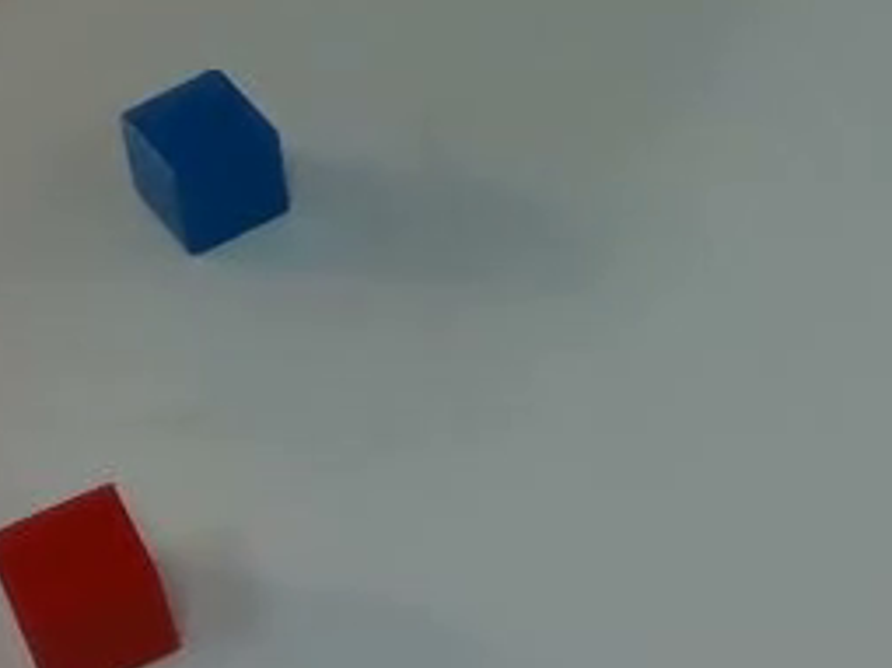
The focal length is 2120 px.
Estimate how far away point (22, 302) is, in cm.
52.8
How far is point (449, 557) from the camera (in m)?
0.473
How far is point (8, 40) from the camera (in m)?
0.591
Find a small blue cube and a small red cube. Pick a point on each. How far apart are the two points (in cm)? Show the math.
Small blue cube: at (204, 155), depth ~ 51.7 cm
Small red cube: at (85, 589), depth ~ 43.9 cm
Difference across the image ~ 9.8 cm
Depth difference = 51.7 - 43.9 = 7.8 cm
Total distance = sqrt(difference across the image**2 + depth difference**2) = sqrt(9.8**2 + 7.8**2) = 12.5 cm
